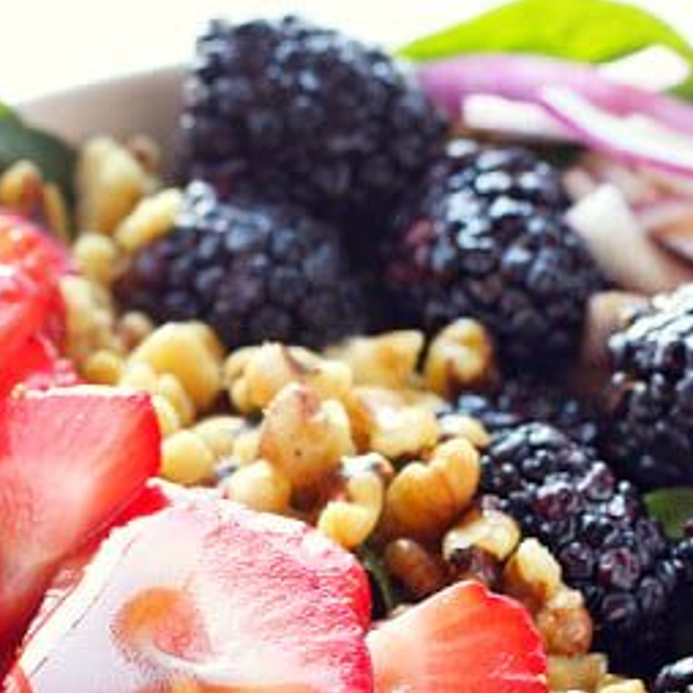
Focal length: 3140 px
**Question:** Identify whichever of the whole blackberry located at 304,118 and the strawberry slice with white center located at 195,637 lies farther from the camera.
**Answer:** The whole blackberry

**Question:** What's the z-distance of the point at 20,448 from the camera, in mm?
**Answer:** 314 millimeters

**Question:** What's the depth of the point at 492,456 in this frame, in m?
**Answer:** 0.330 meters

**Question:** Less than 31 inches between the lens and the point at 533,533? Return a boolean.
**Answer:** True

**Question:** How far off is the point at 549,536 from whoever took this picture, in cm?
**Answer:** 32.2 centimeters

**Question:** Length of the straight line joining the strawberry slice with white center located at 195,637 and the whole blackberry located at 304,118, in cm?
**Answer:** 10.2 centimeters

